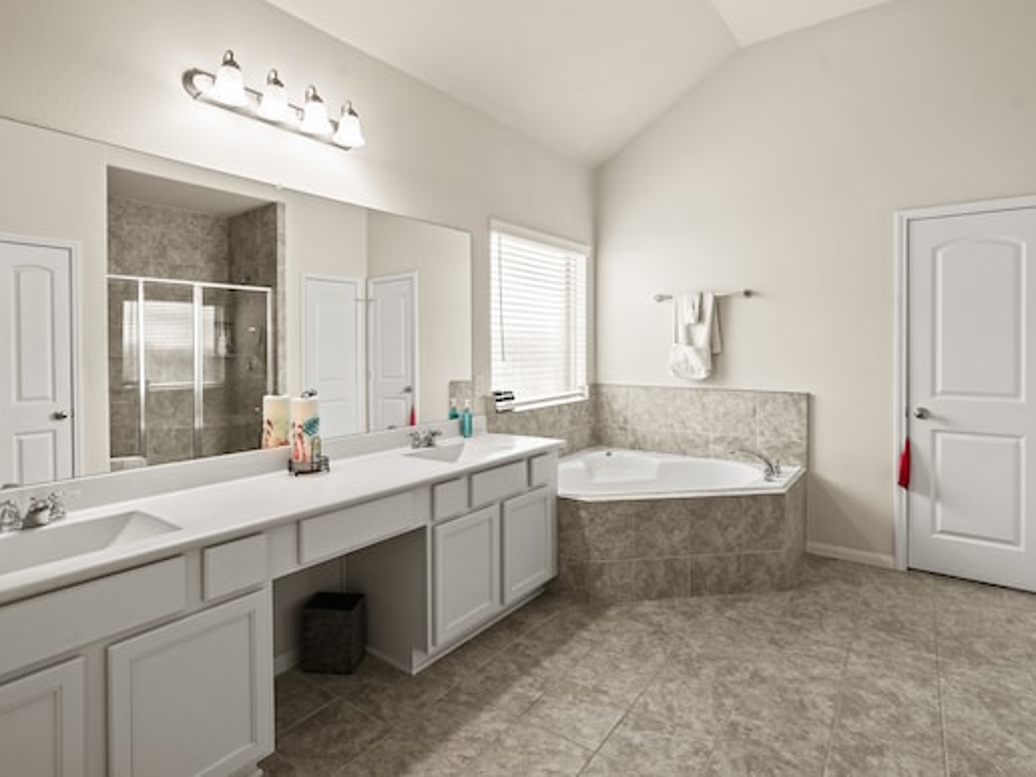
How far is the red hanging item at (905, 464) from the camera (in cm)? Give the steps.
Edges: (906, 439), (904, 490)
Real size ≈ 27.7 cm
Size in the image = √((906 − 904)² + (490 − 439)²) = 51 px
Focal length ≈ 630 px
Depth = focal length × real size ÷ size in the image = 630 × 27.7 ÷ 51 = 342.2 cm
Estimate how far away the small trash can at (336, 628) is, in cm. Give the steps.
Edges: (332, 590), (332, 675)
Real size ≈ 32.5 cm
Size in the image = 675 − 590 = 85 px
Depth = focal length × real size ÷ size in the image = 630 × 32.5 ÷ 85 = 240.9 cm
